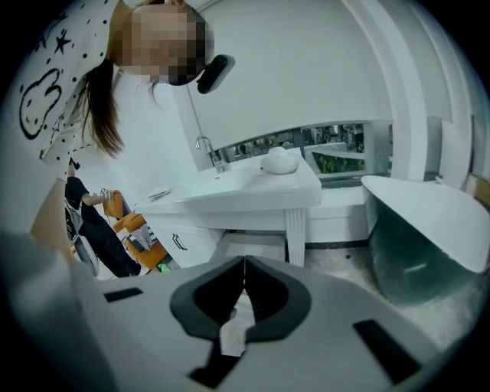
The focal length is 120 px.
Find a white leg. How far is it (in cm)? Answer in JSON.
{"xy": [295, 233], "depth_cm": 29.5}
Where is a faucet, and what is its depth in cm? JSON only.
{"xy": [220, 164], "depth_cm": 72.4}
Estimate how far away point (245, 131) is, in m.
0.788
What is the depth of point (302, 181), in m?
0.238
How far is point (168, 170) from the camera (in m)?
1.024
